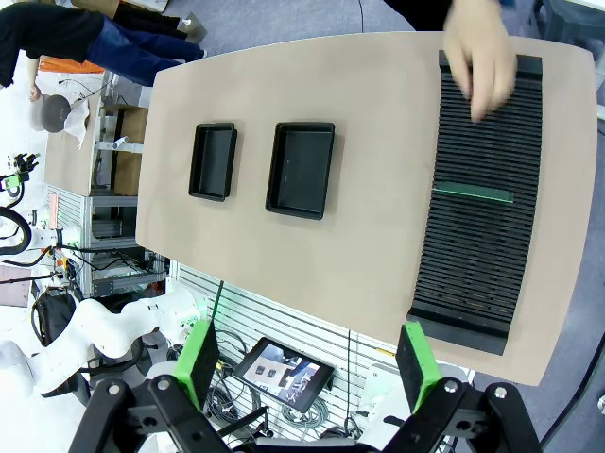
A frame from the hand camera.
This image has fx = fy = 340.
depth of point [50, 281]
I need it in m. About 2.016 meters.
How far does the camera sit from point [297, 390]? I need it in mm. About 793 millimeters.
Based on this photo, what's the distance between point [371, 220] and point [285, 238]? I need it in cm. About 19.8 centimeters.
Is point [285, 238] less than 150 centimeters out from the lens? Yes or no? Yes.
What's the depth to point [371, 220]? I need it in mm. About 618 millimeters.
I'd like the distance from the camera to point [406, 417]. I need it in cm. About 60.4 centimeters.
